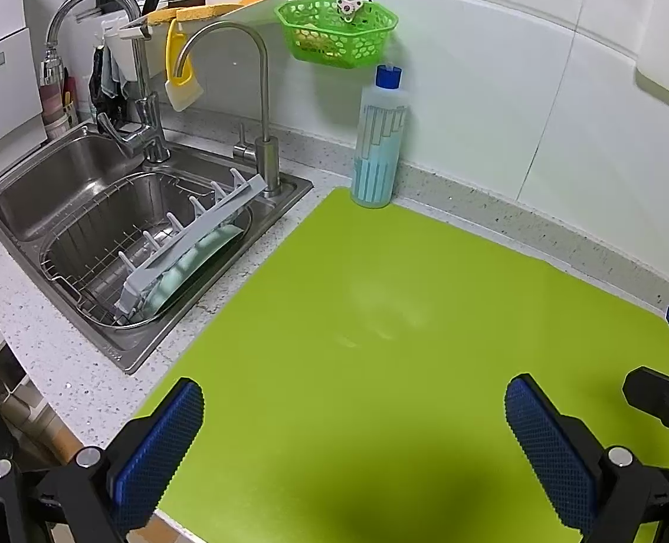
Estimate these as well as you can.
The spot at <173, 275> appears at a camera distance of 0.373 m.
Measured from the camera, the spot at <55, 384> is 0.304 m away.
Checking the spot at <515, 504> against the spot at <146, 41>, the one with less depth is the spot at <515, 504>.
